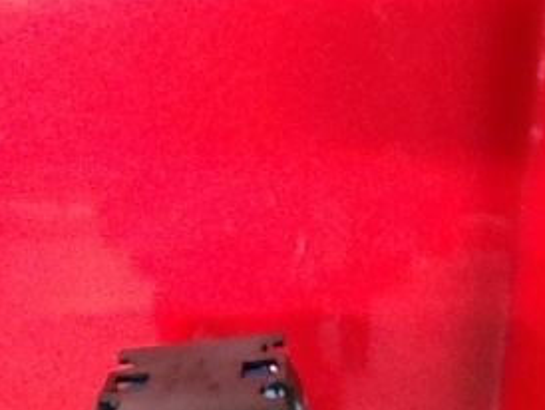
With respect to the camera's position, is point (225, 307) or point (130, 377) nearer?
point (130, 377)

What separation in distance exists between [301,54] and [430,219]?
0.04 meters

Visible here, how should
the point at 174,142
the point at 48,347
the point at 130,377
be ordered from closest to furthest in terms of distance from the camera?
the point at 130,377 < the point at 174,142 < the point at 48,347

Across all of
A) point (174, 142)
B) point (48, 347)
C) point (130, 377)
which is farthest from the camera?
point (48, 347)

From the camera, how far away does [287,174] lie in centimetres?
14.6

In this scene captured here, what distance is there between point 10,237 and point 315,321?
6.4cm

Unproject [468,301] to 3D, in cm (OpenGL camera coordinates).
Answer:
(4.0, -2.0, -15.5)

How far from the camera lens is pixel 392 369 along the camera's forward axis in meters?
0.16

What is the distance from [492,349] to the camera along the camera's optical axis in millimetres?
160

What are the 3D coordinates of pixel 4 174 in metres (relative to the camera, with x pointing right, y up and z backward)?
(-0.052, 0.006, -0.150)

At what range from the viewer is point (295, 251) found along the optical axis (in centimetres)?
15.3

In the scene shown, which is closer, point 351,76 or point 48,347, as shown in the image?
point 351,76

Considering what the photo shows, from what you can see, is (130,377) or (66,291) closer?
(130,377)

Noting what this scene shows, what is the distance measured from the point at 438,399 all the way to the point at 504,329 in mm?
22

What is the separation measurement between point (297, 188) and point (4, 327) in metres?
0.07

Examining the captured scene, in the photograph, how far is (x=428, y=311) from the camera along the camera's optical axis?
156 millimetres

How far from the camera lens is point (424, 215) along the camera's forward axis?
0.15 metres

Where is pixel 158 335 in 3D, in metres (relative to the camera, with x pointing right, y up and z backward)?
(-0.024, -0.028, -0.163)

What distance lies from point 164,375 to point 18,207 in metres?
0.05

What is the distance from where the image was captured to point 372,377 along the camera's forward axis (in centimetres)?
16.4

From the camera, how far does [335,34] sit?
13.5cm

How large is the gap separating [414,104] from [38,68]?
0.07 metres

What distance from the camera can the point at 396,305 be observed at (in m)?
0.16
